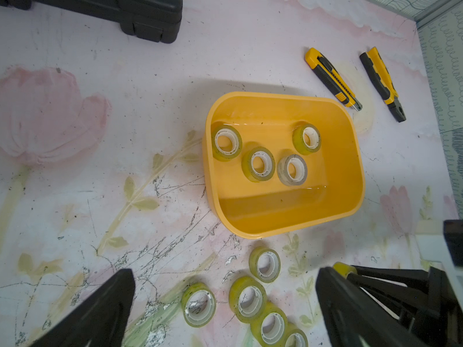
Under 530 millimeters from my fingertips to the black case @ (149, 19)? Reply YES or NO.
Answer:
YES
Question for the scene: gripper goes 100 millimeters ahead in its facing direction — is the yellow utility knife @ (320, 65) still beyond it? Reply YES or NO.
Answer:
YES
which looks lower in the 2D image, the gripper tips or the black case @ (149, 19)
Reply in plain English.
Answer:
The gripper tips are lower in the 2D image.
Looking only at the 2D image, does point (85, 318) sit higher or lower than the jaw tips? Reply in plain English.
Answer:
In the 2D image, point (85, 318) appears lower than the jaw tips.
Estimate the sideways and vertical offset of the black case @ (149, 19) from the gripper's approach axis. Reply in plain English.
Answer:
The alignment correction needed for the black case @ (149, 19) in the gripper's frame is 92 millimeters to the left and 132 millimeters up.
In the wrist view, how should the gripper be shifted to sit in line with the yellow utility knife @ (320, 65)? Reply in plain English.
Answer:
Needs 180 millimeters to the right and 85 millimeters up to point at the yellow utility knife @ (320, 65).
